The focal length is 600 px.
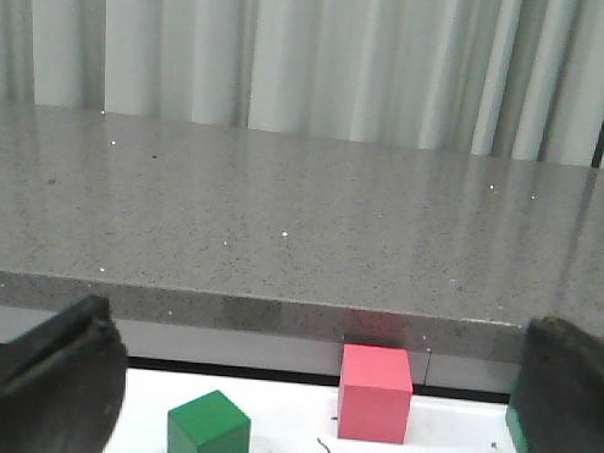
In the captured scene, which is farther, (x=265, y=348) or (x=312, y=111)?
(x=312, y=111)

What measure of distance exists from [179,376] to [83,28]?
796 mm

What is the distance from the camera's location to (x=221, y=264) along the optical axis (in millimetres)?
622

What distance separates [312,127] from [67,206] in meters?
0.575

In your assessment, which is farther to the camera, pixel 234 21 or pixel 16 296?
pixel 234 21

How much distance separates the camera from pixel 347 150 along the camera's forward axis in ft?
3.535

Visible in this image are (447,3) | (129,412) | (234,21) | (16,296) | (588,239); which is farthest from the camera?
(234,21)

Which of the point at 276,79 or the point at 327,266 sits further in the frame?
the point at 276,79

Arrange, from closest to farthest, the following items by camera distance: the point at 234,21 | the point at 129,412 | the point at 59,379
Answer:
the point at 59,379, the point at 129,412, the point at 234,21

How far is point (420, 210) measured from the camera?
32.33 inches

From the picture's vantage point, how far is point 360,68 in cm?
110.0

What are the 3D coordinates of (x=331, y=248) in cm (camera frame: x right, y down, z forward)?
(3.3, 2.5, 67.9)

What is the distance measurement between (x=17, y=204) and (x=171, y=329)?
0.880 ft

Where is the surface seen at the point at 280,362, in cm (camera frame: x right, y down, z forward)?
(-2.2, 13.5, 60.5)

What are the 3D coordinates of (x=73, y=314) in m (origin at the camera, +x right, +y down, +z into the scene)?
(-0.033, 0.013, 0.089)

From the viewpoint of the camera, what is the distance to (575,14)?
1051mm

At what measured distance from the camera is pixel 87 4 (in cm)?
112.0

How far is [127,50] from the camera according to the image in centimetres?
112.0

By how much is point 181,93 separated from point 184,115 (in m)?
0.042

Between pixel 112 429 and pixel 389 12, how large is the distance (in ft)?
3.497

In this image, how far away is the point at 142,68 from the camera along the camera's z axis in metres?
1.136

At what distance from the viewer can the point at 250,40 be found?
113.2cm

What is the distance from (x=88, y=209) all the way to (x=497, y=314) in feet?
1.566
